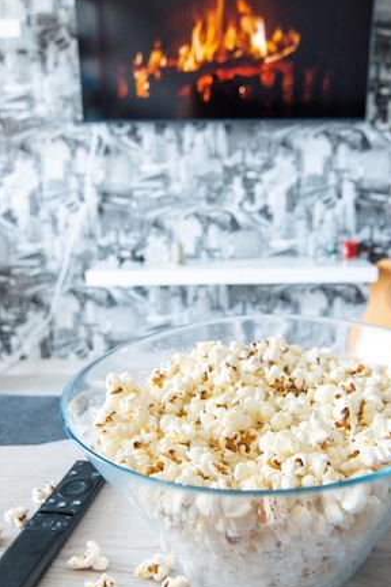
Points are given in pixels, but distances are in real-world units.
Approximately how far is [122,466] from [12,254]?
7.12 feet

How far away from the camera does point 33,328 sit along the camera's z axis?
2.54 m

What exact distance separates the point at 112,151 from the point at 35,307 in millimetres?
753

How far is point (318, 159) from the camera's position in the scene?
231cm

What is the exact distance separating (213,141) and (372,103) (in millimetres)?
650

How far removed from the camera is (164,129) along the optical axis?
2.32 meters

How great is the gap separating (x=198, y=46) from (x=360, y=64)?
62cm

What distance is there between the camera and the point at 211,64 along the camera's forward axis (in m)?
2.17

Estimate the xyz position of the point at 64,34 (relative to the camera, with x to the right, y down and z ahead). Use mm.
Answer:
(-517, -1022, 2259)

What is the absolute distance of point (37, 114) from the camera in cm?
233

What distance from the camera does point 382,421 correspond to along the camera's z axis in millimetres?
513

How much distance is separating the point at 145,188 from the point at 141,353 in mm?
1756

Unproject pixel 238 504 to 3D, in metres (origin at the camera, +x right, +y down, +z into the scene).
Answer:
(0.03, 0.15, 0.41)

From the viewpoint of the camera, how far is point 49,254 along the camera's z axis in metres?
2.46

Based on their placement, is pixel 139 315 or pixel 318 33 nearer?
pixel 318 33

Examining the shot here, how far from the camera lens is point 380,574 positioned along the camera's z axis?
1.69 feet

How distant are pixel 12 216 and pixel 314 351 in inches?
79.8

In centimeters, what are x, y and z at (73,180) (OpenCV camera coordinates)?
(-50, -47, 238)

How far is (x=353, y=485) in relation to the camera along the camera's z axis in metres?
0.41
